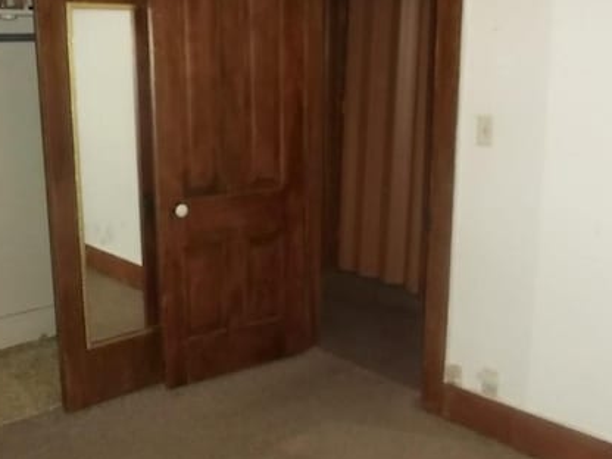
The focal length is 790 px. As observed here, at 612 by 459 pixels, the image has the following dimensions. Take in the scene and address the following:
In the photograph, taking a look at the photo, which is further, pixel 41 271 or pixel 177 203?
pixel 41 271

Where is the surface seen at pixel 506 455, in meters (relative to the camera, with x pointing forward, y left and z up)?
(3.06, -0.77, -0.86)

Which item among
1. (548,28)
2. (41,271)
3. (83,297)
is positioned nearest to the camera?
(548,28)

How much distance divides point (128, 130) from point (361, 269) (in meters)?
2.27

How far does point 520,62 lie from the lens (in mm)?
2869

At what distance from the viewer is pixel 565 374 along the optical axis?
2936mm

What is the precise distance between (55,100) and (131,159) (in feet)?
1.66

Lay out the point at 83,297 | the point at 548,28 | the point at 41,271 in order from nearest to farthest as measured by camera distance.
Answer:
the point at 548,28, the point at 83,297, the point at 41,271

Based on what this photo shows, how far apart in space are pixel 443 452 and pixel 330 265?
2.44 m

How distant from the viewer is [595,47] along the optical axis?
8.72ft

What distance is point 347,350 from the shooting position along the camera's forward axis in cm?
408

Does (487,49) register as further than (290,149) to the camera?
No

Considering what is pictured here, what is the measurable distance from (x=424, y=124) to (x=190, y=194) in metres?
1.86

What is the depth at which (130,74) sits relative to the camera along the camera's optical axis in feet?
11.0

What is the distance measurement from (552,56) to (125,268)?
1.98m

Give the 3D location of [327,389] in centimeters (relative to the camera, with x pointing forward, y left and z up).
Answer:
(362, -10, -73)

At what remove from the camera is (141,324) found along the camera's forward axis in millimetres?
3570

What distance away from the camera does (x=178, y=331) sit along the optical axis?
3512 millimetres

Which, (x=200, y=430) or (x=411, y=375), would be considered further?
(x=411, y=375)

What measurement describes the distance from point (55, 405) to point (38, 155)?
1317mm

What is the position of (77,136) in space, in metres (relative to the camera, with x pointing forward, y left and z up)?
(3.15, 0.93, 0.38)

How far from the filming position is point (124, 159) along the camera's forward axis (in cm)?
343

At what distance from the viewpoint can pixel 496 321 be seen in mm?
3114
